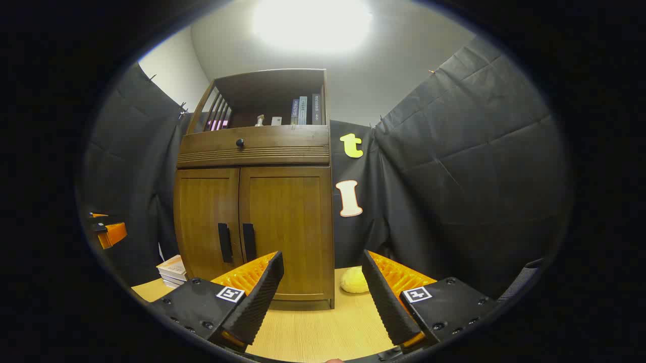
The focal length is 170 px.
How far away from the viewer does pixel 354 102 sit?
1597mm

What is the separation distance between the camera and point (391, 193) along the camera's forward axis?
118.9cm

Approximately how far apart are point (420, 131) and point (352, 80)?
117.9 centimetres

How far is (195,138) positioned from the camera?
432 millimetres

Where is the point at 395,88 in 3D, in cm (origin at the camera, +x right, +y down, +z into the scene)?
(83.1, -127.0, 142.2)

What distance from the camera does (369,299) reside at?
1.709 feet

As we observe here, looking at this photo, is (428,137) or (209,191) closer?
(209,191)

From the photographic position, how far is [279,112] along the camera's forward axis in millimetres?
816

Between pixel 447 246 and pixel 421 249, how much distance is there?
22.1 centimetres

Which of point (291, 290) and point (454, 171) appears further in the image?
point (454, 171)

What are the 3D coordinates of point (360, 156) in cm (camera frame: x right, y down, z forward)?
(34.0, -31.2, 147.7)

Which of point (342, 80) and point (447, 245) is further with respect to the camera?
point (342, 80)

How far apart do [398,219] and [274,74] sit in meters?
1.30

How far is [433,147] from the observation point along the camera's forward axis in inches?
30.23

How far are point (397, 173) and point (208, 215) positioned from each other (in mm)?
1233

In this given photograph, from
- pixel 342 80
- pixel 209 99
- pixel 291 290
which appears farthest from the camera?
pixel 342 80

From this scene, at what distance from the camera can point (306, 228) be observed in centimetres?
44.7

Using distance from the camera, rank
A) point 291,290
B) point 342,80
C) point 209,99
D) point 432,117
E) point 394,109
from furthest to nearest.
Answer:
point 342,80, point 394,109, point 432,117, point 209,99, point 291,290

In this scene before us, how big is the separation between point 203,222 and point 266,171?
0.940 feet

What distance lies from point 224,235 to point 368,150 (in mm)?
1445

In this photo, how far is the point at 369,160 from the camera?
147.5 cm

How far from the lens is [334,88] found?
4.948 feet

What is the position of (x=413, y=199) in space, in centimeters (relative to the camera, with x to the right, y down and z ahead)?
(60.7, 10.9, 97.7)
